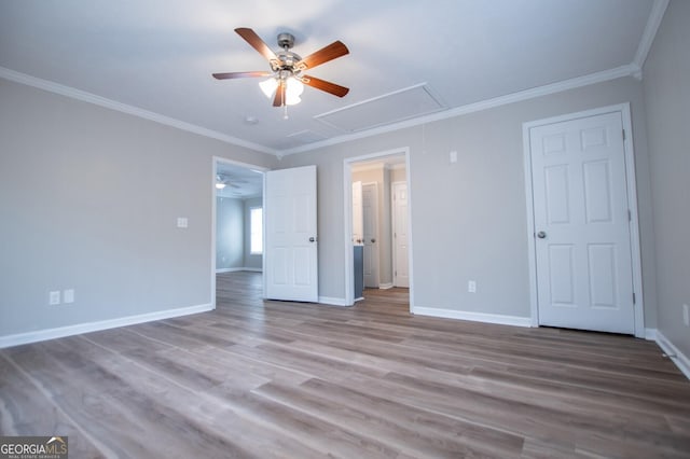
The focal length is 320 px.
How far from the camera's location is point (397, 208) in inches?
261

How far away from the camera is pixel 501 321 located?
341 cm

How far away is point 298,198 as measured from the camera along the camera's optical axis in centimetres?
492

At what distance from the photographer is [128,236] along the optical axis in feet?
11.8

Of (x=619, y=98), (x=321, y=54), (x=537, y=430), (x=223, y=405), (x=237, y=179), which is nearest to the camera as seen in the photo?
(x=537, y=430)

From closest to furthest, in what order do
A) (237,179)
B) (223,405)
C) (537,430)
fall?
(537,430)
(223,405)
(237,179)

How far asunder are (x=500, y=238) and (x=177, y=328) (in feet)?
11.8

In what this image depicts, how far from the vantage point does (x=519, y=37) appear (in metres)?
2.46

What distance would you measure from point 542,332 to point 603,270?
0.79 meters

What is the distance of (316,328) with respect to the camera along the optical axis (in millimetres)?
3334

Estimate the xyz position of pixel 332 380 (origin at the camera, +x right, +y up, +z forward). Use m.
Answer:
(-0.08, -0.96, 2.02)

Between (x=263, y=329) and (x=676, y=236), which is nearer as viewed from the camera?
(x=676, y=236)

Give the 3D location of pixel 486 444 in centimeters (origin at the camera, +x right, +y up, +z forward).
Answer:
(60, -91, 135)

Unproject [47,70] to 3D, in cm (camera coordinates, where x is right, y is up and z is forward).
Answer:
(-264, 142, 285)

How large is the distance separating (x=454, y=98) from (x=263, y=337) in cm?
316

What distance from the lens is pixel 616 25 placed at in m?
2.34

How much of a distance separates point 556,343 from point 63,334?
4.52 metres

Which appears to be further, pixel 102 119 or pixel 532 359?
pixel 102 119

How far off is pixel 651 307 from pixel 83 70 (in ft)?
17.7

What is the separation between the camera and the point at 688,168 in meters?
1.94

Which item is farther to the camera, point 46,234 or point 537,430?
point 46,234

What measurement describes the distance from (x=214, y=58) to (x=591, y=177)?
11.8ft

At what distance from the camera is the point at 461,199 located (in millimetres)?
3713
